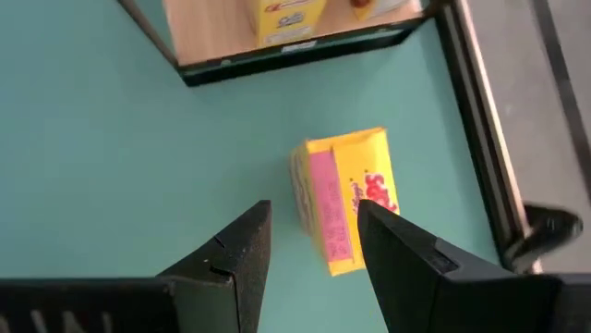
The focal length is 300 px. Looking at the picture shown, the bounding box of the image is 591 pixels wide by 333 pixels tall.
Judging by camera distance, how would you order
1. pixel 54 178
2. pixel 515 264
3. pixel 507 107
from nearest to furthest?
pixel 54 178 < pixel 515 264 < pixel 507 107

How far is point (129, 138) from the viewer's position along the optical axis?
0.255 meters

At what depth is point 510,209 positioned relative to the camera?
0.280 metres

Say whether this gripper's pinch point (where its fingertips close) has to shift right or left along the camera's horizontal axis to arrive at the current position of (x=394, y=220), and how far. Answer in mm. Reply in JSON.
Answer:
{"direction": "right", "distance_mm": 19}

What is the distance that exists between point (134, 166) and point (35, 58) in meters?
0.120

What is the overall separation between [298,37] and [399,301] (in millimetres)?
193

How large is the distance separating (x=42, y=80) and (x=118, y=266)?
167 millimetres

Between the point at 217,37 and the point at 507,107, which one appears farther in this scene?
the point at 507,107

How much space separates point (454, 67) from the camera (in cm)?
28.5

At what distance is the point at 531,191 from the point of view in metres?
1.194

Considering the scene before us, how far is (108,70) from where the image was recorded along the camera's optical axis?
254 mm

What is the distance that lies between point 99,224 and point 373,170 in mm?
230

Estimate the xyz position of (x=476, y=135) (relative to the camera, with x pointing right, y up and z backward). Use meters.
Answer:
(0.172, 0.027, -0.281)

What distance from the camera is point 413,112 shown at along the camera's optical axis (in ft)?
0.936

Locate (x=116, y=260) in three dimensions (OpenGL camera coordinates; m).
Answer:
(-0.149, -0.081, -0.249)

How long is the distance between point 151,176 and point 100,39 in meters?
0.125

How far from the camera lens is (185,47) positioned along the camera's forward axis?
0.720 feet

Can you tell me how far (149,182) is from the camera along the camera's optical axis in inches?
10.04

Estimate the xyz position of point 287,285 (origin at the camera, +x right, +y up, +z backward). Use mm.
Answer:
(-6, -107, -264)

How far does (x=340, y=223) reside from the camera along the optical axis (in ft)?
0.492

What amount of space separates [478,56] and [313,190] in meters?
0.240

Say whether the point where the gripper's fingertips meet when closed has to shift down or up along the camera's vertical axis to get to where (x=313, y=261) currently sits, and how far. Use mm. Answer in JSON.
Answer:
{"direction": "down", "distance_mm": 68}

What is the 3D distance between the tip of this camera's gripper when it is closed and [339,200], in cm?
4.3

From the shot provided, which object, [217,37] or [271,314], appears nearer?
[217,37]

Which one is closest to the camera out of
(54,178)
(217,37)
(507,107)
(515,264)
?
(217,37)

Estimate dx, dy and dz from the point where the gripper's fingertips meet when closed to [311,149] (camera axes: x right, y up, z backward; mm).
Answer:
(-2, 26, -42)

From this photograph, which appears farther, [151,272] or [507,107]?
[507,107]
